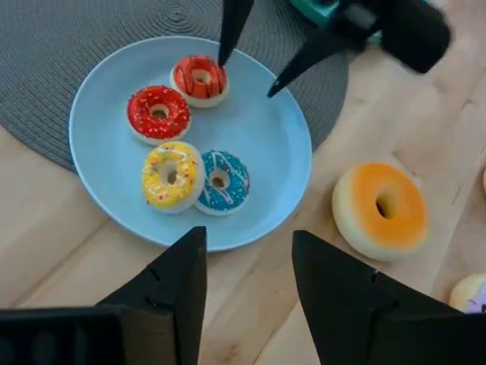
How far away from the viewer does the light blue plate @ (258, 152) sit? Report lengths in centimetres. Use a full sentence.
=> The light blue plate @ (258, 152) sits 27.7cm from the camera.
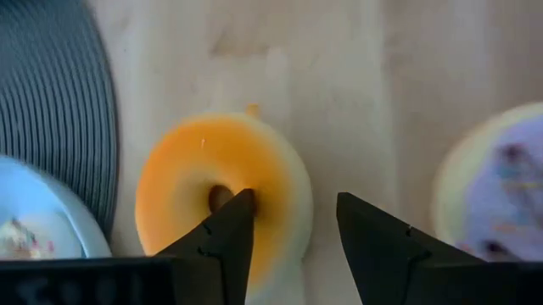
How far away from the viewer does the orange donut @ (195, 183) sit? Report lengths in centimetres. Use a full sentence.
=> The orange donut @ (195, 183) sits 12.5cm from the camera.
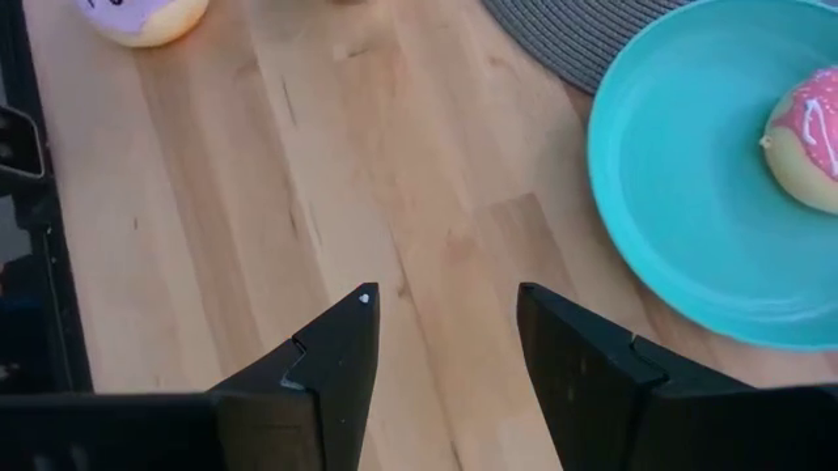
How far away from the viewer does the pink donut @ (811, 131) sit? Report lengths in centimetres. Use a full sentence.
=> The pink donut @ (811, 131) sits 21.8cm from the camera.
